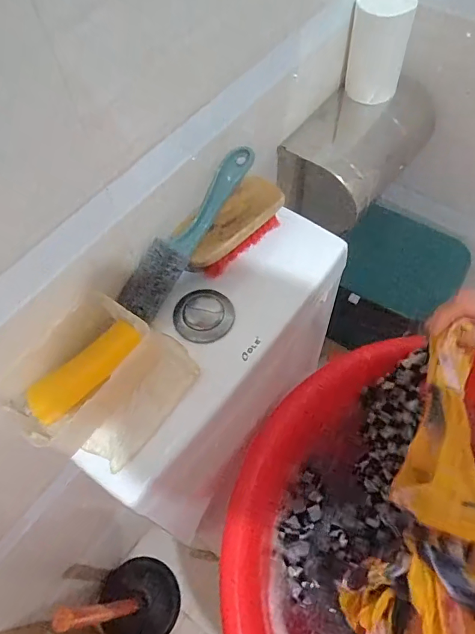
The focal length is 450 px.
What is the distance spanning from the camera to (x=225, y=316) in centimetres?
43.8

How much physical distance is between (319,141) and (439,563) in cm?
46.1

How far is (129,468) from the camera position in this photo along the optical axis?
38.9 cm

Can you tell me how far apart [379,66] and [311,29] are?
0.10 m

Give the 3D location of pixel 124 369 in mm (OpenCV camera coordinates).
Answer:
(-96, 45, 384)

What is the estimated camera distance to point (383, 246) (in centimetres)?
65.8

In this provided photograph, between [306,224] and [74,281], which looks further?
[306,224]

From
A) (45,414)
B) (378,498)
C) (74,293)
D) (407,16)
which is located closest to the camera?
(45,414)

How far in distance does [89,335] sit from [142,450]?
0.12 metres

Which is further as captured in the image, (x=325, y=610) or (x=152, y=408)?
(x=325, y=610)

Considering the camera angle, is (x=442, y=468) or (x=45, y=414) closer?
(x=45, y=414)

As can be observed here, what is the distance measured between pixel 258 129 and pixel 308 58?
115 mm

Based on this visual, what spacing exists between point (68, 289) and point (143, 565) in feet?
2.63

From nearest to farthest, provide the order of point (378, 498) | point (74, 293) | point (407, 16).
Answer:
point (74, 293) → point (407, 16) → point (378, 498)

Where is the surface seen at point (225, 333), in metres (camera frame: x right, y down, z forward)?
(-0.011, 0.016, 0.436)

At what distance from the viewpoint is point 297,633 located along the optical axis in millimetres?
502

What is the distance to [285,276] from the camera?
1.577 feet

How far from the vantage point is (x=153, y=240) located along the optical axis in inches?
17.14

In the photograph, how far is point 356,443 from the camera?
60.1 cm

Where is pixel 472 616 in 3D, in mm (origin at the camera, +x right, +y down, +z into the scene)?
(197, 250, 379)

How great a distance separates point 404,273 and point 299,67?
0.32 metres

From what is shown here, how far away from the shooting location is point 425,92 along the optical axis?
24.42 inches

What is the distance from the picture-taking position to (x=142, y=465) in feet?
1.28
